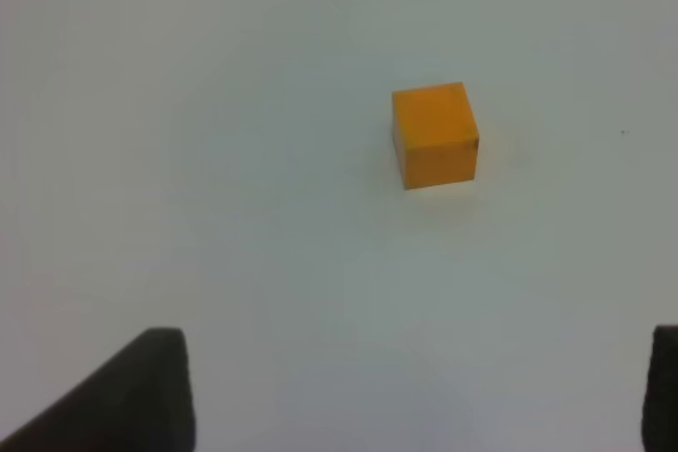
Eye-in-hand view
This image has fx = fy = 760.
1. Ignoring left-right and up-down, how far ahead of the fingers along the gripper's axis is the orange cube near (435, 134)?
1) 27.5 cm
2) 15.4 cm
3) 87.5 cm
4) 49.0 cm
1) 27.5 cm
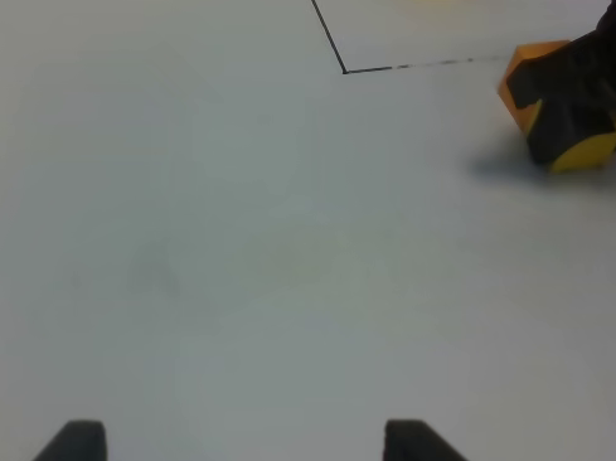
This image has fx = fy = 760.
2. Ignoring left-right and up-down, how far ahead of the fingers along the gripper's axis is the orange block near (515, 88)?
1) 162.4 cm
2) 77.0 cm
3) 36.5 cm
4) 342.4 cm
3) 36.5 cm
